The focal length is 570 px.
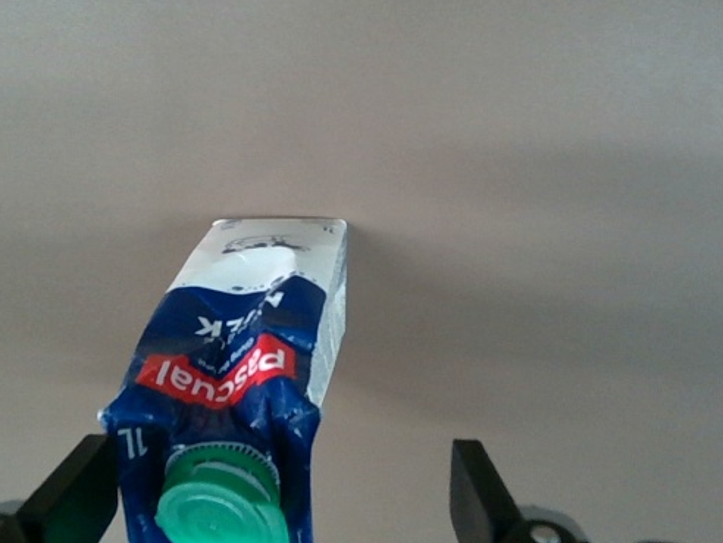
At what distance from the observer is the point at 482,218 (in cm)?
31.2

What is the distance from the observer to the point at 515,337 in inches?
13.27

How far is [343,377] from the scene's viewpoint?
1.137 feet

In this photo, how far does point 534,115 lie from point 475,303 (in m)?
0.107

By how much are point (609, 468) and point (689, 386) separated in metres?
0.071

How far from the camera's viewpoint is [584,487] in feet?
1.226

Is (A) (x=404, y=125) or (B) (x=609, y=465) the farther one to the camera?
(B) (x=609, y=465)

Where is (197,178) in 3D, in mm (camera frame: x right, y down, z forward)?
(-90, -51, 304)

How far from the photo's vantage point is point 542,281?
0.325m

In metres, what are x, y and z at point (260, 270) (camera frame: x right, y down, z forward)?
(-0.040, -0.001, 0.221)

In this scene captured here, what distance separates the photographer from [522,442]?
362 mm

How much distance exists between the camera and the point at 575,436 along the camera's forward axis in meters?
0.360

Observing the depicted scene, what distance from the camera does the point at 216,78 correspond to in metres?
0.286

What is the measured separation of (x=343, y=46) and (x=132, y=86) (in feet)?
0.367

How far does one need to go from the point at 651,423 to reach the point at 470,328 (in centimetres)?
12.8

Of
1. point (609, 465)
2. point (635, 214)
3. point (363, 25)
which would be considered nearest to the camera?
point (363, 25)

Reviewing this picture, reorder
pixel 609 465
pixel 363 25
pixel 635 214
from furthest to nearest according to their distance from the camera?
pixel 609 465 → pixel 635 214 → pixel 363 25

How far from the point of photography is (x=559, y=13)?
27.6 cm

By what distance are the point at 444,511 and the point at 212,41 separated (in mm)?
318

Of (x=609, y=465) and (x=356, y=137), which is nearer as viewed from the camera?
(x=356, y=137)

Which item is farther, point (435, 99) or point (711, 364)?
point (711, 364)

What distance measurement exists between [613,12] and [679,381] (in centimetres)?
21.3

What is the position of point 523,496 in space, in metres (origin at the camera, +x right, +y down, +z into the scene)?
(0.103, 0.144, 0.376)
